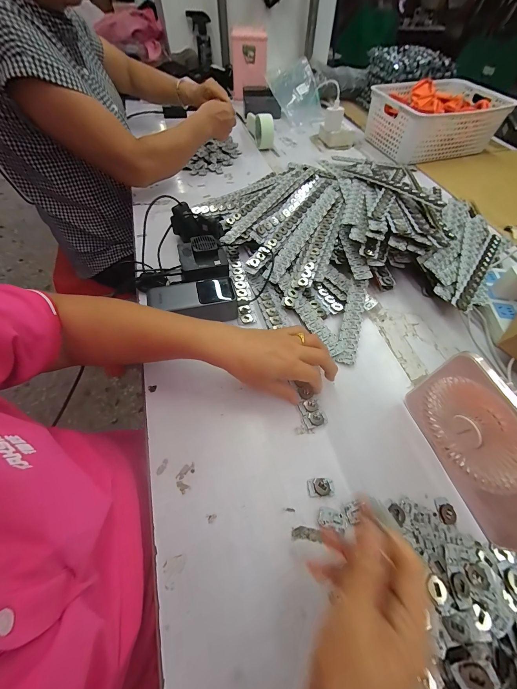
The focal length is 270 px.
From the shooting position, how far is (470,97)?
803mm

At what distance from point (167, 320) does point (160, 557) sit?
24.6cm

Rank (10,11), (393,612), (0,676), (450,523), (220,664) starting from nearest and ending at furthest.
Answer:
(0,676) < (393,612) < (220,664) < (450,523) < (10,11)

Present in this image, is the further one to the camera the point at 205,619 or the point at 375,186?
the point at 375,186

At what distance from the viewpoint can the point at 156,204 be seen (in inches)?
24.24

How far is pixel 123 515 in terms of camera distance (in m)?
0.28

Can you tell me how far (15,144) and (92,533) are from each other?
742 millimetres

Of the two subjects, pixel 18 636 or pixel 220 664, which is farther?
pixel 220 664

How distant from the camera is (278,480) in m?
0.32

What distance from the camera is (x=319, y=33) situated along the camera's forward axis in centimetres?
106.6

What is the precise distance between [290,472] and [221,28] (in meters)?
1.54

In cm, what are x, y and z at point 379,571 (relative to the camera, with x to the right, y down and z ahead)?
(8.5, 15.8, 18.8)

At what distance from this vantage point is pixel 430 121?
68.3 centimetres

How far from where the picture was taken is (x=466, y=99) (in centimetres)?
80.3

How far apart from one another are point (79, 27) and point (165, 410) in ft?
3.19

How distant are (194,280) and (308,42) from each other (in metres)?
1.40

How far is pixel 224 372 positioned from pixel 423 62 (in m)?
1.21

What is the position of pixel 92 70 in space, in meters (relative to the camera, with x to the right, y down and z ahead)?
(-0.393, -0.652, 0.634)

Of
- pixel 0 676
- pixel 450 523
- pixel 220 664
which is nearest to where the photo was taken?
pixel 0 676

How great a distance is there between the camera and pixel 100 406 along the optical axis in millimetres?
1141

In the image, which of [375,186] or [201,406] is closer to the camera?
[201,406]

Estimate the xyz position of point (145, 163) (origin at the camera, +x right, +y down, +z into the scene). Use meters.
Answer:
(-0.239, -0.385, 0.569)

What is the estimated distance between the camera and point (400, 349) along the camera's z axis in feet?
1.38
